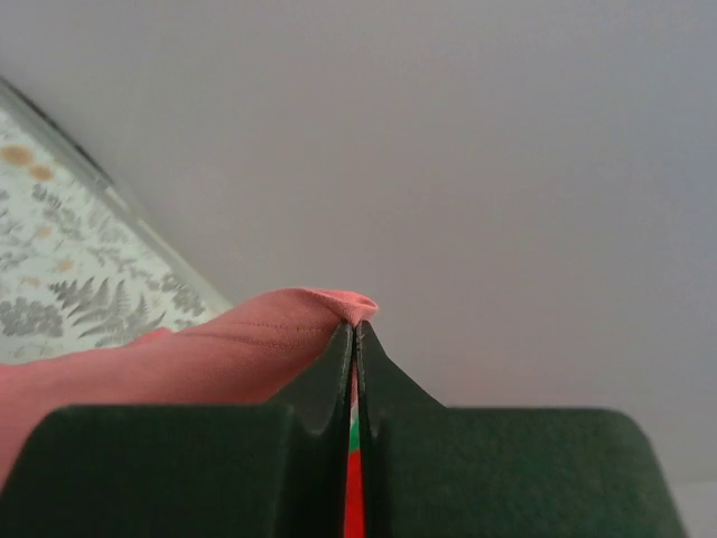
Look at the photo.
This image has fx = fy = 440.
Query: i need the depth for the spot at <47, 497>
[A] 0.05 meters
[B] 0.03 meters
Result: B
Query: Please report the distance between the lens and the spot at <57, 341>.
[A] 0.27 meters
[B] 0.07 meters
[C] 0.53 meters
[D] 0.14 meters
Result: C
Query: How far off is the spot at <528, 251> from whoever took this picture?
[A] 0.05 meters
[B] 0.22 meters
[C] 0.45 meters
[D] 0.11 meters
Result: C
Query: Kindly provide the distance between the spot at <74, 350> and the spot at <47, 497>.
[A] 0.61 meters
[B] 0.99 meters
Result: A
